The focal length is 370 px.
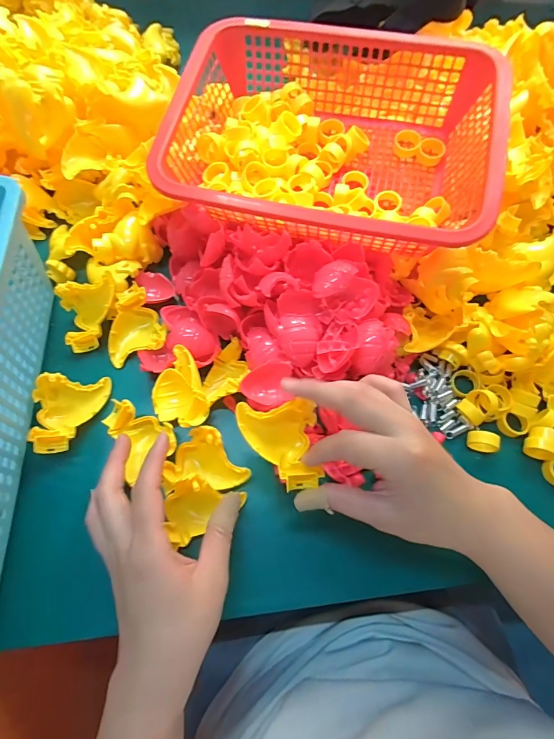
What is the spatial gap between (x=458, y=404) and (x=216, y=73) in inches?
15.85

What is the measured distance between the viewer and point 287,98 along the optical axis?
37.9cm

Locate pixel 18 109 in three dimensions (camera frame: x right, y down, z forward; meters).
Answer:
(-0.255, -0.256, 0.361)

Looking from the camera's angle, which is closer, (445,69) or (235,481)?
(235,481)

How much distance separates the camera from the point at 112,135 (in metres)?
0.397

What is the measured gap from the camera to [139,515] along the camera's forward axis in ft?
0.803

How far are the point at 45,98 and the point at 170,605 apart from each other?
44.4cm

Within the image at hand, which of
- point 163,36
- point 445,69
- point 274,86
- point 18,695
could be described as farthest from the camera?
point 163,36

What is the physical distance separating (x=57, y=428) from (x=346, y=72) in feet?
1.436

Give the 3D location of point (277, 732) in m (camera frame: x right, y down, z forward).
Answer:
(0.000, 0.280, 0.283)

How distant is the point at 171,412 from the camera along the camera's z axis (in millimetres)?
327

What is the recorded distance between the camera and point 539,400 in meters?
0.341

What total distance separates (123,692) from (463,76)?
0.558 meters

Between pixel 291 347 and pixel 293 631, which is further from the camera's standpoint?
pixel 293 631

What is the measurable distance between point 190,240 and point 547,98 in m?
0.408

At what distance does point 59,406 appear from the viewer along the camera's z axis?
32.8 cm

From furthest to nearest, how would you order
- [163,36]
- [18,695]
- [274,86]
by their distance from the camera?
[163,36]
[274,86]
[18,695]

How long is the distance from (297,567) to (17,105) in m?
0.514

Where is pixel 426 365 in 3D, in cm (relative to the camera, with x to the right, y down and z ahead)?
(14.9, -0.4, 36.4)

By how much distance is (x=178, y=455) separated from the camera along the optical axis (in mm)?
318

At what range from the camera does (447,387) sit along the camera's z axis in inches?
13.95

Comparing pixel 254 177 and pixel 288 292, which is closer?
pixel 288 292

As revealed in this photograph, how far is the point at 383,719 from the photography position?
0.278m
